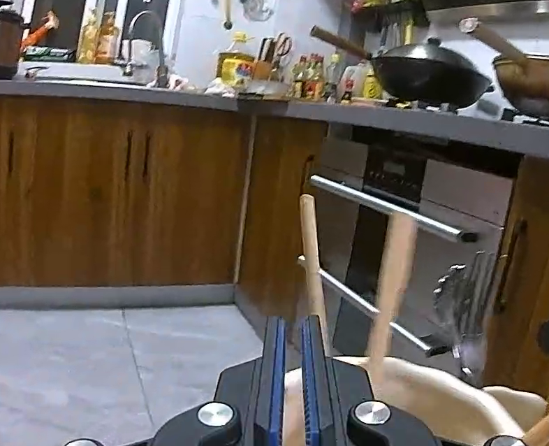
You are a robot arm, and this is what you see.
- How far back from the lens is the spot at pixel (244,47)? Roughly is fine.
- Close to 1.9 m.
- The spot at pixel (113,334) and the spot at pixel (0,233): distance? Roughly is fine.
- Best guess: 0.5 m.
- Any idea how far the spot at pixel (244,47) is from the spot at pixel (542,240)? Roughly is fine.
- 1.7 m or so.
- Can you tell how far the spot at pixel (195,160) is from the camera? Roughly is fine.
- 1.5 m or so.
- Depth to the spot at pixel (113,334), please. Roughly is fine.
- I'd estimate 1.3 m.
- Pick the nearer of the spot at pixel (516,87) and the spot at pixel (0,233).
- The spot at pixel (516,87), by the look of it.
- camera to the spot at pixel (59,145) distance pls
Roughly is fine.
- It's about 1.3 m away.
